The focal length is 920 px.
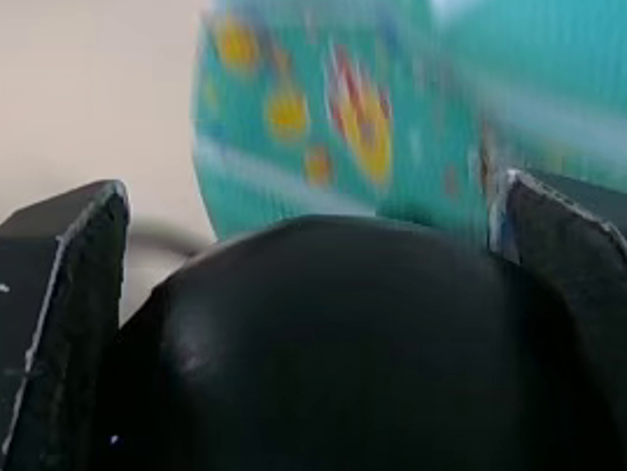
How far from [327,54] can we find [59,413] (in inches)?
7.00

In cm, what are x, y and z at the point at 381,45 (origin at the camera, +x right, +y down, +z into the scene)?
(1.7, -4.7, 22.6)

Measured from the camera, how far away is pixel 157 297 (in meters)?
0.085

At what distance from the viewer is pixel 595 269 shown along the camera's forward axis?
0.252 feet

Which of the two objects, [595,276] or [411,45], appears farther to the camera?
[411,45]

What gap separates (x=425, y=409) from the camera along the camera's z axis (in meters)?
0.073

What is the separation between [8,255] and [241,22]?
178mm

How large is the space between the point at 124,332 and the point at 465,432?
32 mm

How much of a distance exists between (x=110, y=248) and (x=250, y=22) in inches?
6.36

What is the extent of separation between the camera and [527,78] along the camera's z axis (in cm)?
19.7

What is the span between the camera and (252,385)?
74mm

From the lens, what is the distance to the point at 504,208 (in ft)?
0.322

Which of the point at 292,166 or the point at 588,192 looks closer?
the point at 588,192

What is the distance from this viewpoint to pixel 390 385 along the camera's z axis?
2.89 inches

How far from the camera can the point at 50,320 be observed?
0.067 m

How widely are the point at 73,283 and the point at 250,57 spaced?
0.585ft

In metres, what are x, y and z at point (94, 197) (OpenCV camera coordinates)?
(-0.021, -0.004, 0.088)

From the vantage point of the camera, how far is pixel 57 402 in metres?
0.068

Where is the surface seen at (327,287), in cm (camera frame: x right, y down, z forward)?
(0.1, 0.4, 8.0)

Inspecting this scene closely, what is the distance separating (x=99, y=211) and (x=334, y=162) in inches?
6.49
